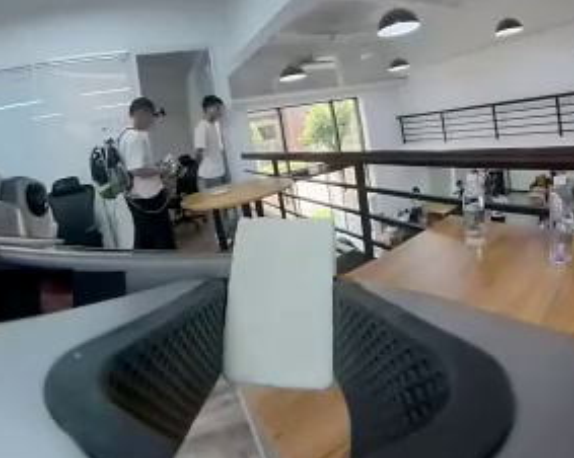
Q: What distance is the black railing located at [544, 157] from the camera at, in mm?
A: 829
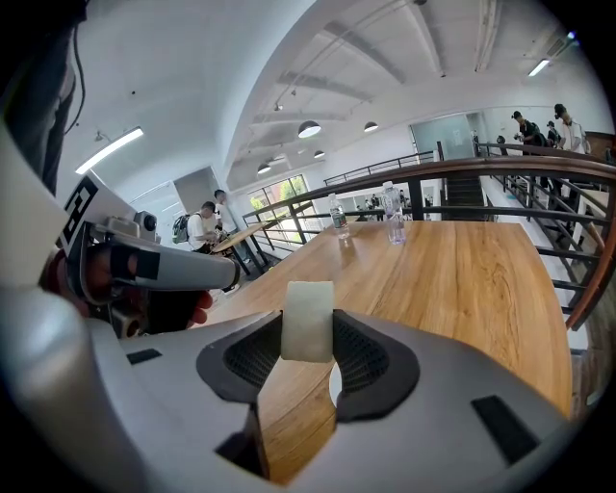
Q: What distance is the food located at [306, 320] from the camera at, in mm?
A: 99
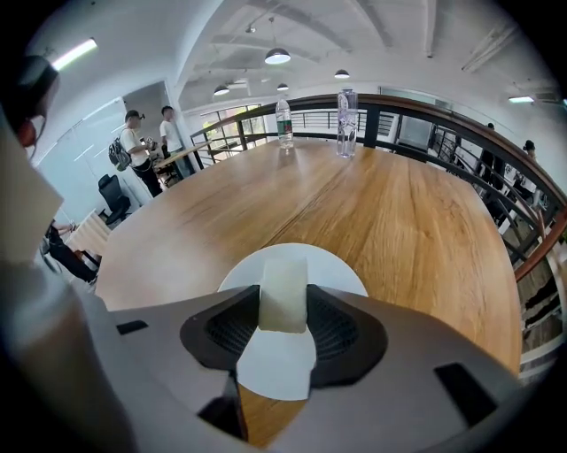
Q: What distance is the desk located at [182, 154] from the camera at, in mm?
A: 1304
